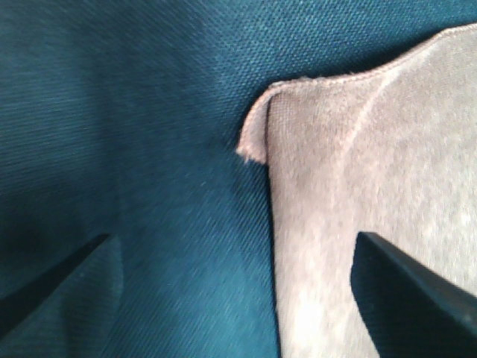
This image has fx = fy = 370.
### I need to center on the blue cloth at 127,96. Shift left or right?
Left

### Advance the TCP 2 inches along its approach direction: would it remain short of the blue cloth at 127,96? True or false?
False

